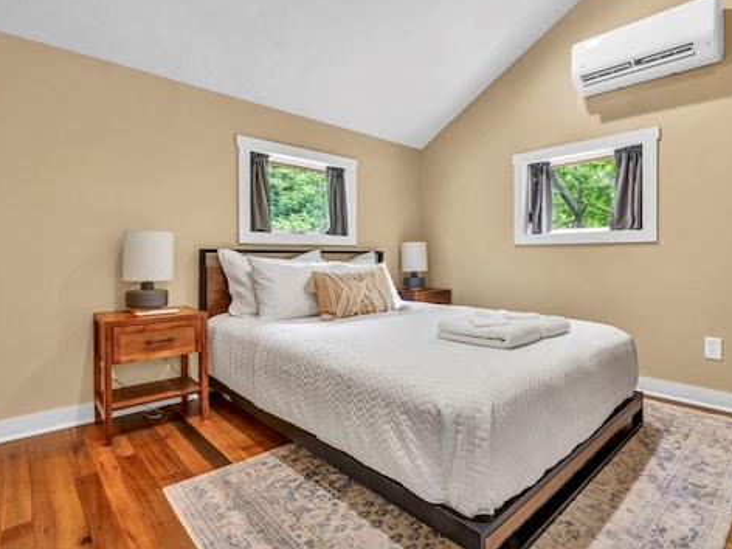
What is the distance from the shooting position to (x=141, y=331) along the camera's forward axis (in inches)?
98.1

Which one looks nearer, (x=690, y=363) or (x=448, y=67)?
(x=690, y=363)

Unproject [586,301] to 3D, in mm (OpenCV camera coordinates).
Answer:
(1783, 215, 3219)

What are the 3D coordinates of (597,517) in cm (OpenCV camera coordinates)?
(90, 93, 157)

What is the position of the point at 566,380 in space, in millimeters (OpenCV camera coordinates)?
(801, 419, 1607)

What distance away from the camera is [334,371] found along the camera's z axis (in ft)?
5.86

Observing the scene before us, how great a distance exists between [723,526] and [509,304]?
2.36m

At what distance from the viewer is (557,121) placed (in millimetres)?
3340

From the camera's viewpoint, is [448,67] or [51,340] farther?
[448,67]

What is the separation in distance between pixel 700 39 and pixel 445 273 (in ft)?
9.01

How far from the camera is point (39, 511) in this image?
1.84 meters

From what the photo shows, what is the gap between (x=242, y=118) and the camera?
3324mm

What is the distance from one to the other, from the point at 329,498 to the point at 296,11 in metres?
2.85

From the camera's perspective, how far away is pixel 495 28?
3268mm

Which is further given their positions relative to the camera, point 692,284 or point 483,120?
point 483,120

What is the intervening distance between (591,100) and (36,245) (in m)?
3.89

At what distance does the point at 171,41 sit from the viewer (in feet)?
9.04

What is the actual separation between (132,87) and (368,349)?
7.88 feet

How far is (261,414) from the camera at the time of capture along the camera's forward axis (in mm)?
2406

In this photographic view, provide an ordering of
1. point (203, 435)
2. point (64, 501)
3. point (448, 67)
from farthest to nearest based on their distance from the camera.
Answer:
point (448, 67) → point (203, 435) → point (64, 501)

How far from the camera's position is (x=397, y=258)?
4.39 meters

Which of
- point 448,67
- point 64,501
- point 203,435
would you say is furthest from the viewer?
point 448,67

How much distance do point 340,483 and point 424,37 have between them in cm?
313
